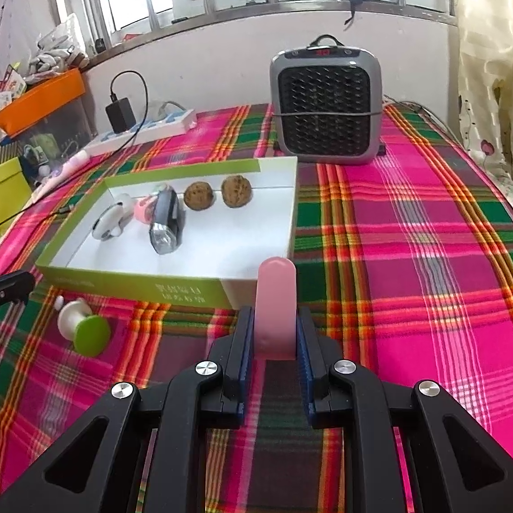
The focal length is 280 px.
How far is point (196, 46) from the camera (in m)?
0.485
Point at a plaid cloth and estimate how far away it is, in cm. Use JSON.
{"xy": [416, 264], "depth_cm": 18.9}
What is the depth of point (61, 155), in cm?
50.6
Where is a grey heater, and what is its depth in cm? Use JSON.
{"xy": [326, 92], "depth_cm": 23.9}
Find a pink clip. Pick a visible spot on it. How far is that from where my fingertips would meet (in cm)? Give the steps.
Where the fingertips would meet: pixel (273, 320), depth ≈ 12.9 cm
Pink clip: pixel (274, 317), depth ≈ 11.1 cm
Forward = object depth − fingertip depth = 11.1 − 12.9 = -1.8 cm
Right of the fingertips ≈ 0.0 cm
Down from the fingertips ≈ -0.7 cm
Distance = √(forward² + right² + down²) = √((-1.8)² + 0.0² + (-0.7)²) = 1.9 cm
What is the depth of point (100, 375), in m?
0.155
